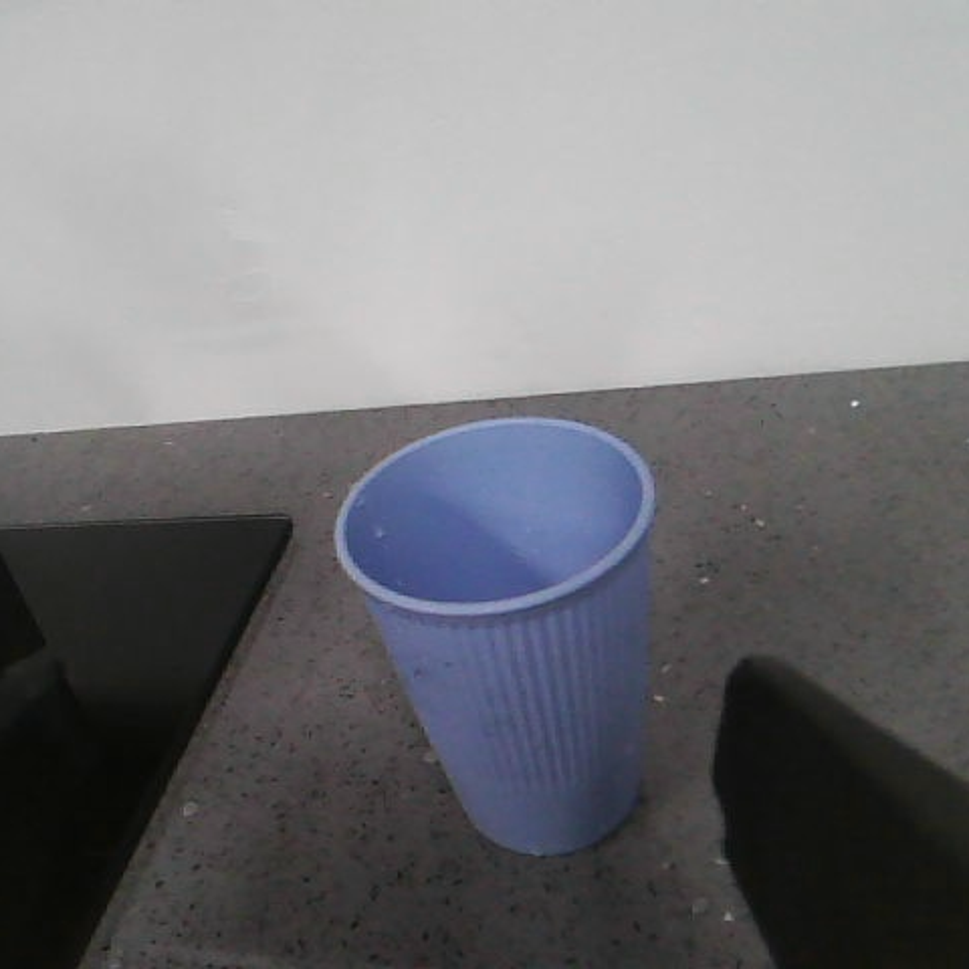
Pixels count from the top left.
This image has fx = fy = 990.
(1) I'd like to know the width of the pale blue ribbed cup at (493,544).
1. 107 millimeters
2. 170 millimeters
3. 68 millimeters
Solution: 3
